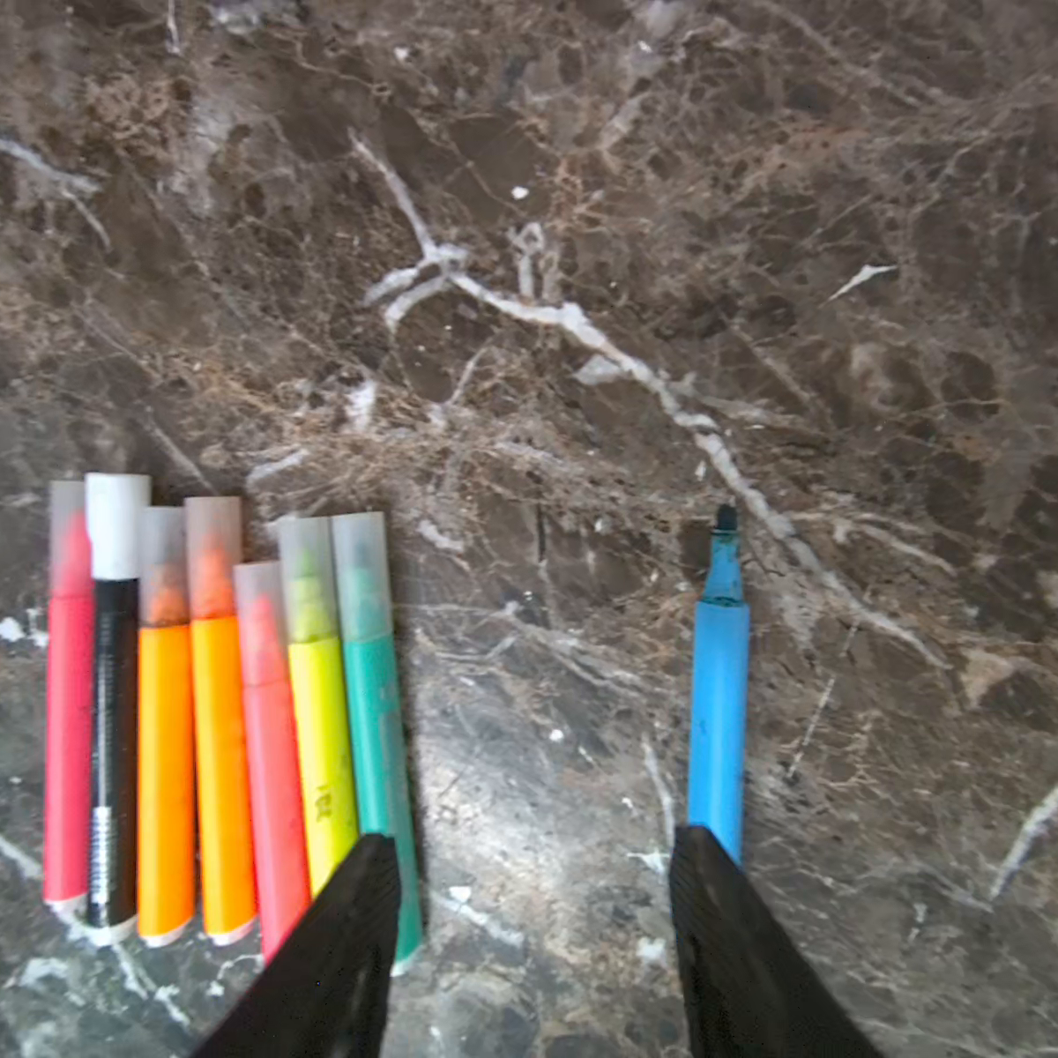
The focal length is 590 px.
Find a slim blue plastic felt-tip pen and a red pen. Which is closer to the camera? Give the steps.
Slim blue plastic felt-tip pen: pixel (720, 614), depth ≈ 16.4 cm
Red pen: pixel (68, 582), depth ≈ 19.1 cm
Compare the depths: 16.4 < 19.1
Closer to the camera: slim blue plastic felt-tip pen
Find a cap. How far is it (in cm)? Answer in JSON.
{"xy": [115, 504], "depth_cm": 18.7}
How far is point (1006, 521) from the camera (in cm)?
16.7
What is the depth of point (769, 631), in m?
0.17
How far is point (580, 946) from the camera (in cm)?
18.6
